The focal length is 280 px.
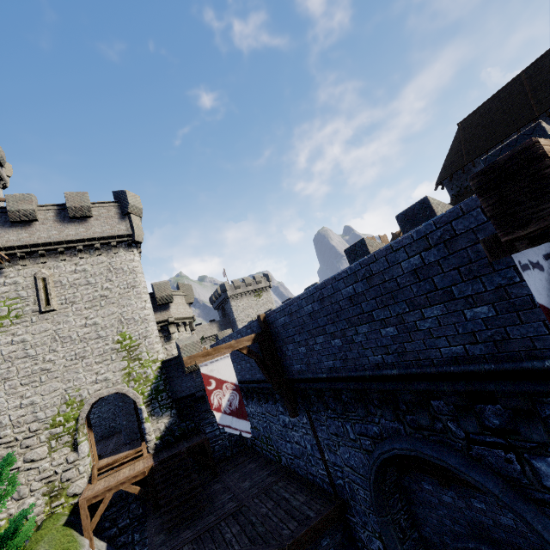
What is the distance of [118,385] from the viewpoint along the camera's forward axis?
1695 centimetres

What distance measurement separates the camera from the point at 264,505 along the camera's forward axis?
35.7ft

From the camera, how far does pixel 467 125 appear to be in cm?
2977

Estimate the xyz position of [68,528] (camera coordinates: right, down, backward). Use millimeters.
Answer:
(-9301, 11428, -12375)

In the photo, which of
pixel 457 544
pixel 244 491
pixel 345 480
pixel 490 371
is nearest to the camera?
pixel 490 371

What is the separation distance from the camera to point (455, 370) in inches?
189

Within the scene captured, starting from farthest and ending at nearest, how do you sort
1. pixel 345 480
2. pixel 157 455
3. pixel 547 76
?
pixel 547 76
pixel 157 455
pixel 345 480

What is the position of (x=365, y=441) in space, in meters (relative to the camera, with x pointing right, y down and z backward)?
(2.65, 4.87, -8.05)

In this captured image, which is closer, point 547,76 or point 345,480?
point 345,480

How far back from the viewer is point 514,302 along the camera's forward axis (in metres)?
3.96

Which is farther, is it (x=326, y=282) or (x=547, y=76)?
(x=547, y=76)

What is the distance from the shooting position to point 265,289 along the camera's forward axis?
60.2m

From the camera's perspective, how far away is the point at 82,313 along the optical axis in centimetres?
1744

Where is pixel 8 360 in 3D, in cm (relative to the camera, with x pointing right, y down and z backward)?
(-1480, 474, -1526)

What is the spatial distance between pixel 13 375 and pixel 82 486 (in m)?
7.10

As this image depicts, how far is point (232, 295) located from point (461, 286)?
53.1 meters

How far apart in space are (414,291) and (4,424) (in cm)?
2052

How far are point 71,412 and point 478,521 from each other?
742 inches

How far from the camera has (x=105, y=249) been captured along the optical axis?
63.3ft

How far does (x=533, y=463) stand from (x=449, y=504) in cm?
388

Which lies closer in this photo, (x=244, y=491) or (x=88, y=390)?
(x=244, y=491)

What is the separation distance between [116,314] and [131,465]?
883cm

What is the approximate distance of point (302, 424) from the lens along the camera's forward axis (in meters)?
11.0
